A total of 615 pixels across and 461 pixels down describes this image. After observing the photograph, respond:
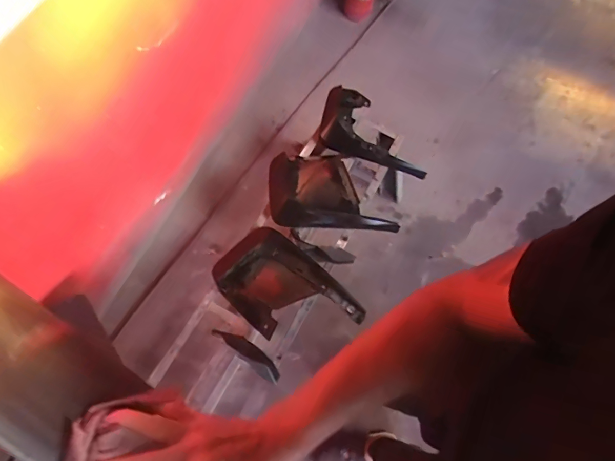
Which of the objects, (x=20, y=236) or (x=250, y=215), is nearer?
(x=20, y=236)

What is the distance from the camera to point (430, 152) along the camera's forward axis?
1591mm

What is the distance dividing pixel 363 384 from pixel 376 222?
0.793 meters

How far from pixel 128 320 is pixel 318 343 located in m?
0.637

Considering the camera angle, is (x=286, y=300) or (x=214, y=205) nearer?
(x=286, y=300)

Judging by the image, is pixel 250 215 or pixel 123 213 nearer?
pixel 123 213

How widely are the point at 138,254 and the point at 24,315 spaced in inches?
37.97

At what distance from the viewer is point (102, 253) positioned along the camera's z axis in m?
1.291

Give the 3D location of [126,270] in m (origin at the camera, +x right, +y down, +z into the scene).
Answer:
(-0.598, 0.131, 1.339)

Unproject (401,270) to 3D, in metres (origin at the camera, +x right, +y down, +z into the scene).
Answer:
(0.328, 0.139, 1.421)

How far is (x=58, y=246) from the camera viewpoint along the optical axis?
3.983ft

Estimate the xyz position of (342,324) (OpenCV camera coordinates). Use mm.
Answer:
(121, 329, 1420)

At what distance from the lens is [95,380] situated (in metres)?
0.425

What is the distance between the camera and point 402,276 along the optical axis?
1.424 m

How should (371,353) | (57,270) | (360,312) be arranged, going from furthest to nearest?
(57,270)
(360,312)
(371,353)

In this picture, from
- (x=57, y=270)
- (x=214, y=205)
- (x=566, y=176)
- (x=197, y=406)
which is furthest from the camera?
(x=566, y=176)

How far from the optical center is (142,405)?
0.394m

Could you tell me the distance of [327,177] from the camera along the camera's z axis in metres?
1.123

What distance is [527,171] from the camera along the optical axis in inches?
63.53

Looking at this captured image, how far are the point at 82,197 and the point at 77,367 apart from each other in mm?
946

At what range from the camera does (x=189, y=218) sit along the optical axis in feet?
4.623

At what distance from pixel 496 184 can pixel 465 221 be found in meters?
0.196

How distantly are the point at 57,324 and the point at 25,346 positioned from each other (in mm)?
56
